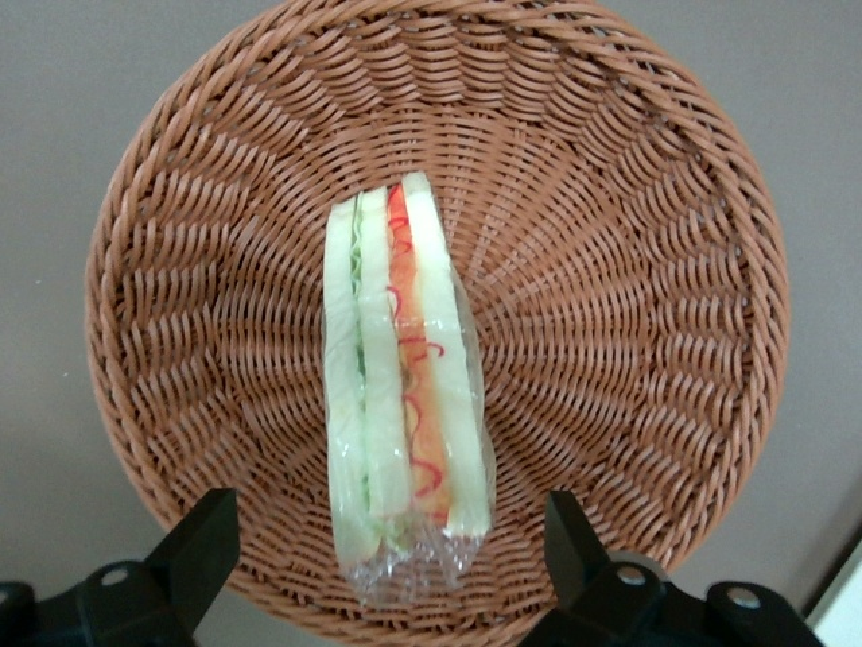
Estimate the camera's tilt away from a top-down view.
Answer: Roughly 11°.
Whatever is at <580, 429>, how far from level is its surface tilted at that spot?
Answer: Roughly 6°.
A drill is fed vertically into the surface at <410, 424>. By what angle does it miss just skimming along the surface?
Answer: Roughly 50°.
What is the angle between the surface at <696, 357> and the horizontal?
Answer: Roughly 63°.
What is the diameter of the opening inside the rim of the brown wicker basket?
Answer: Roughly 272 millimeters.
